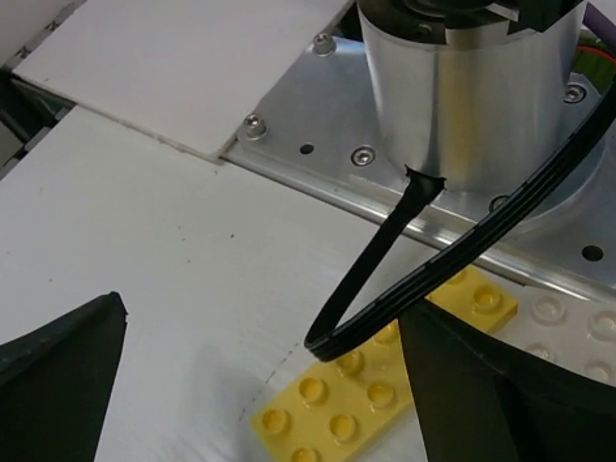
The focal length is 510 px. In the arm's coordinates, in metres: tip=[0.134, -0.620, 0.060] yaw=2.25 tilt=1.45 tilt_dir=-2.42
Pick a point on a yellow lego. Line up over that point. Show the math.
Yellow lego: at (317, 426)
Spot straight below the gripper: (308, 365)
Error right in the picture ≈ 0.005 m
Error up in the picture ≈ -0.024 m
Picture right, in the arm's axes = (cos(yaw), sin(yaw)) = (cos(2.25), sin(2.25)) = (-0.628, 0.778)
Picture up, in the arm's axes = (-sin(yaw), cos(yaw)) = (-0.778, -0.628)
Move = error right × picture right + error up × picture up = 0.005 × (-0.628, 0.778) + (-0.024) × (-0.778, -0.628) = (0.016, 0.019) m
Goal = tip + move = (0.134, -0.620) + (0.016, 0.019) = (0.150, -0.601) m
Distance to move = √(0.016² + 0.019²) = 0.025 m
Lined up before moving (within 0.02 m)? 0.025 ≥ 0.02, so no
